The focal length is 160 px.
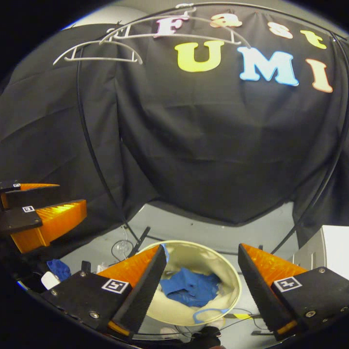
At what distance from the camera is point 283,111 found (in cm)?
63.5

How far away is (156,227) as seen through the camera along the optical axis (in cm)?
122.2

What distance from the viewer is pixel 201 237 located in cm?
110.4

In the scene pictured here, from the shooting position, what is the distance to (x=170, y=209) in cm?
135.7

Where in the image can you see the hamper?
(229, 271)

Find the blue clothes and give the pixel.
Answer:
[189,287]

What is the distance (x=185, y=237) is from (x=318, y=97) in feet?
4.761

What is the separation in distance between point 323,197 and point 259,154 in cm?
64.8

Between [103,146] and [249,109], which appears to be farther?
[103,146]

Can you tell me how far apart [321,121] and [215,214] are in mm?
1124

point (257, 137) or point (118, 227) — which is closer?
point (257, 137)

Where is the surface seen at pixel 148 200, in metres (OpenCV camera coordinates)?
(-0.244, 0.273, 1.434)

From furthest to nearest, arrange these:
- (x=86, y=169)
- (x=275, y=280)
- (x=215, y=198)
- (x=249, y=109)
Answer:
(x=215, y=198), (x=86, y=169), (x=249, y=109), (x=275, y=280)

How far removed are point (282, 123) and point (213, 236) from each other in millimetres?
1027

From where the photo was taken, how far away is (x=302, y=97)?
544 mm

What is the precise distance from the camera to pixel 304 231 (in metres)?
0.843

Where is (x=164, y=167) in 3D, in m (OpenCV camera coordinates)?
(-0.074, -0.059, 1.080)

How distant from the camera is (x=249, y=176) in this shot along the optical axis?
0.924 m

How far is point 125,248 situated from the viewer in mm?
997
